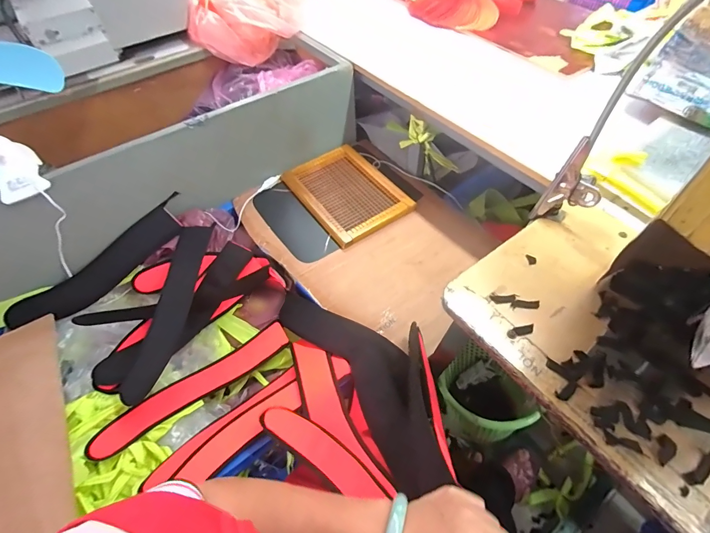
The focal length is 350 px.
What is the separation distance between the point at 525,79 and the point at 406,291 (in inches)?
24.43

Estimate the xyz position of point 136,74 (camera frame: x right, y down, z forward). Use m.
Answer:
(-0.609, -0.534, 0.974)

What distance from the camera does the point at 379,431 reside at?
0.626 m

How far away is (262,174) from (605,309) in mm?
843

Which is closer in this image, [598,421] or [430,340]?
[598,421]

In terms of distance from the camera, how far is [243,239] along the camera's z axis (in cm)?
93.7

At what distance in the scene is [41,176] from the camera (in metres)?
0.701

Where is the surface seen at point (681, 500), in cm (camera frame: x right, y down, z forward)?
(34.1, 24.4, 36.5)

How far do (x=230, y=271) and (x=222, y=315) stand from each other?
0.110 meters

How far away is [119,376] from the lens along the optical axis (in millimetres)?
748

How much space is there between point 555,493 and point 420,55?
1.278 metres

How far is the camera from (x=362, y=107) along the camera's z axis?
145.8 cm

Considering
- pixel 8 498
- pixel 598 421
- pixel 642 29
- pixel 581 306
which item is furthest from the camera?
pixel 642 29

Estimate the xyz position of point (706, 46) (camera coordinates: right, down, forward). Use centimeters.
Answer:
(61.4, -38.4, 61.1)

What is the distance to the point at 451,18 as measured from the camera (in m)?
1.015

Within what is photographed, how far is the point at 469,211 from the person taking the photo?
1.030 meters

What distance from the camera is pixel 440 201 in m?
1.000

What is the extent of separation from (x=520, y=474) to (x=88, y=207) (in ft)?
3.906

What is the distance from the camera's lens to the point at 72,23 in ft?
2.420

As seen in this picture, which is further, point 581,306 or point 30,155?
point 30,155

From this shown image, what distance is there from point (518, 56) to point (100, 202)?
1.075 m

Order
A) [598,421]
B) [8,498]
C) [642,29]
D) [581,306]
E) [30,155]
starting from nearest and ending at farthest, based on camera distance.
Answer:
[598,421] < [581,306] < [8,498] < [30,155] < [642,29]
